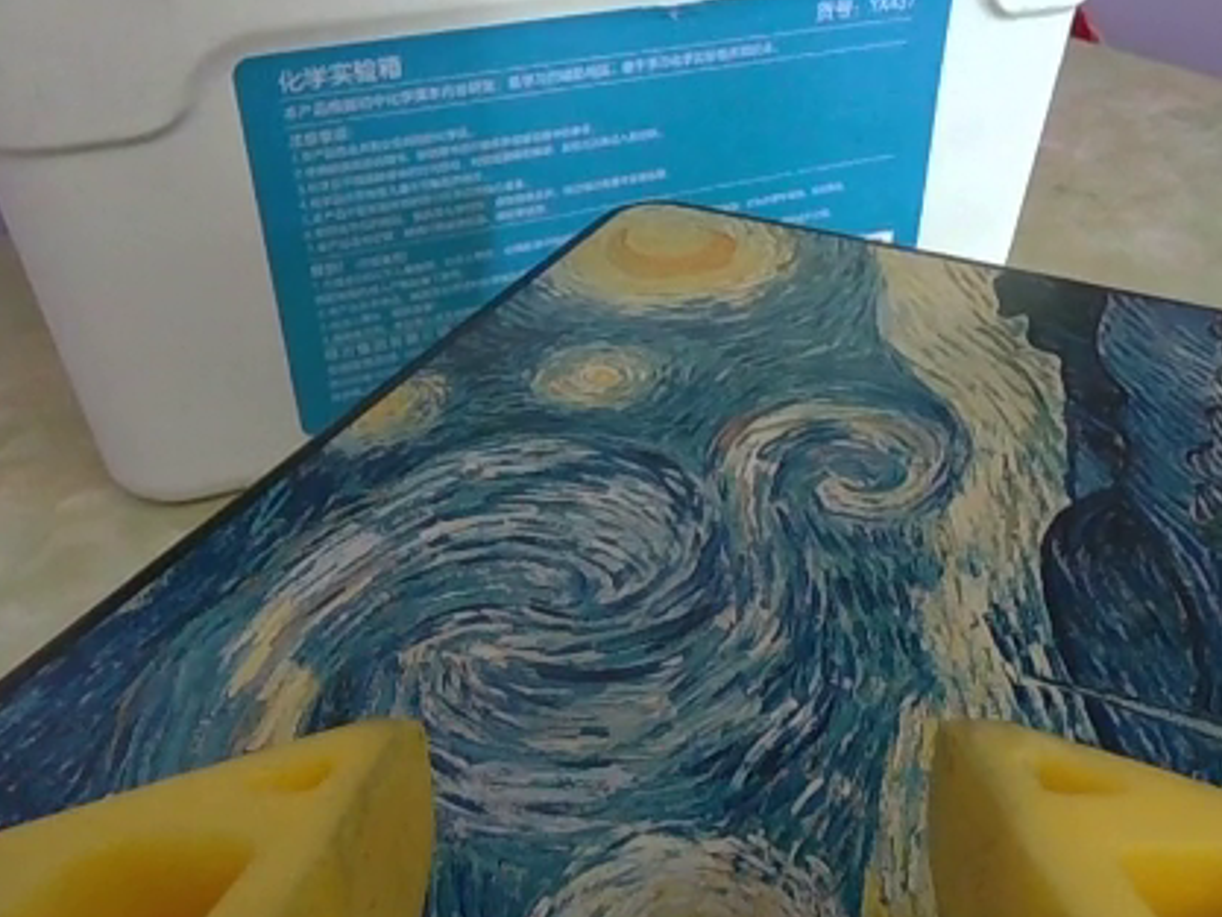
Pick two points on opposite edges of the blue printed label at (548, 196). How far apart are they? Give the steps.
Real span ≈ 17.9 cm
Opposite edges: (267, 247), (930, 127)
Span in pixels = sqrt((930 - 267)^2 + (247 - 127)^2) = 674 px
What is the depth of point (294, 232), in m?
0.261
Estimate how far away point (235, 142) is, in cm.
24.4
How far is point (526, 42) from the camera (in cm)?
25.9
